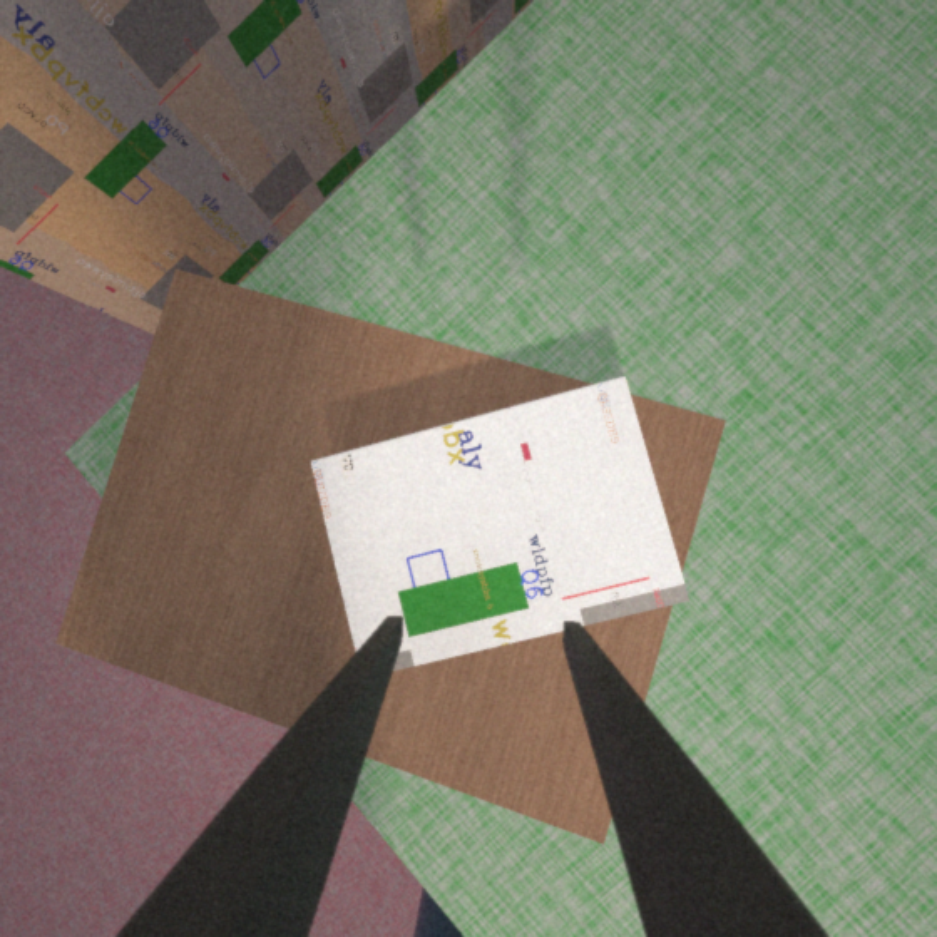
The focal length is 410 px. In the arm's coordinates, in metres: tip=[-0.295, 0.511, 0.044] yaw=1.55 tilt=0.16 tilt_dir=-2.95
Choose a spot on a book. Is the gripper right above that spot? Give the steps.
Book: pixel (501, 526)
Going straight down, the gripper lands at: (490, 559)
Offset right in the picture ~ 0.006 m
Offset up in the picture ~ 0.018 m
Picture right, in the arm's axes = (cos(yaw), sin(yaw)) = (cos(1.55), sin(1.55)) = (0.021, 1.000)
Picture up, in the arm's axes = (-sin(yaw), cos(yaw)) = (-1.000, 0.021)
Move = offset right * picture right + offset up * picture up = 0.006 * (0.021, 1.000) + 0.018 * (-1.000, 0.021) = (-0.018, 0.006) m
New position = tip + move = (-0.295, 0.511) + (-0.018, 0.006) = (-0.313, 0.517) m
Distance to move = sqrt((-0.018)**2 + 0.006**2) = 0.019 m
Lined up (within 0.02 m)? 0.019 < 0.02, so yes
